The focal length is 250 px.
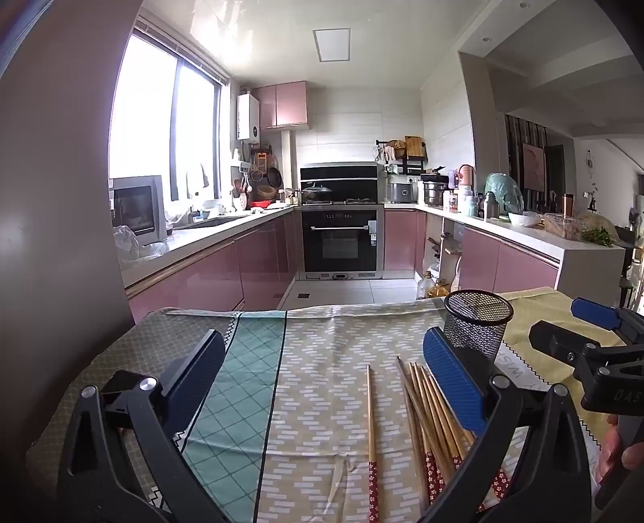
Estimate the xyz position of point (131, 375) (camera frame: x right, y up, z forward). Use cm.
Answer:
(-26.4, -15.7, 23.5)

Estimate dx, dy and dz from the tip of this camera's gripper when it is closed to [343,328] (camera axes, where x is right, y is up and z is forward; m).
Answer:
(0.033, -0.072, 0.253)

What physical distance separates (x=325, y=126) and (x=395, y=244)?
162.4cm

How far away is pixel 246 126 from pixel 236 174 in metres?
0.521

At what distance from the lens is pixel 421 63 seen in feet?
5.719

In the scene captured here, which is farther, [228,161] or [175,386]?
[228,161]

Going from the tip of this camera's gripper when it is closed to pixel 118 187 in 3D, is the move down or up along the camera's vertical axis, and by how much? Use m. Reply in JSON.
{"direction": "up", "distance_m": 0.266}

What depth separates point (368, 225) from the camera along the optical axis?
94.93 inches

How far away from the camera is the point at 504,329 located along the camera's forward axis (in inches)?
8.49

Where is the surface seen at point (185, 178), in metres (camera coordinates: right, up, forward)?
(-0.906, 0.540, 1.388)

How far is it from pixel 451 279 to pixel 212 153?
239.0 centimetres

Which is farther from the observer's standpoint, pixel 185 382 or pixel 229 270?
pixel 229 270

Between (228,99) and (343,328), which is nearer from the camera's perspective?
(343,328)

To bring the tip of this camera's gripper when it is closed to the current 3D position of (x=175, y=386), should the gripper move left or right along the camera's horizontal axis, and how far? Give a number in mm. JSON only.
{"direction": "left", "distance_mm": 48}

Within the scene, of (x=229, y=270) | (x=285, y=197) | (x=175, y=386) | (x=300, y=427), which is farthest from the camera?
(x=285, y=197)

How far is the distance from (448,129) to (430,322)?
2.259m

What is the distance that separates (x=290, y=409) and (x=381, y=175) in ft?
9.355

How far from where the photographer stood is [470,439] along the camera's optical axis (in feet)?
0.527

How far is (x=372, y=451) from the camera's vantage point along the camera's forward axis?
0.172 meters

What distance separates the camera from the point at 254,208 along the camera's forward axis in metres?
2.165

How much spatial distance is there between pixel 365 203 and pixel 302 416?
2351 millimetres

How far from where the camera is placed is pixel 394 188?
8.173 ft

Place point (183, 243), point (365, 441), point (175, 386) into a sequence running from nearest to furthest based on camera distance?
point (175, 386) → point (365, 441) → point (183, 243)

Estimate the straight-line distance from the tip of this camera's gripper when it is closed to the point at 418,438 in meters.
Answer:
0.169

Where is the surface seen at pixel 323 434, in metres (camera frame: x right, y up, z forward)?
(0.000, -0.170, 0.200)

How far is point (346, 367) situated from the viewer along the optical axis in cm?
30.1

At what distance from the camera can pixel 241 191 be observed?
2260mm
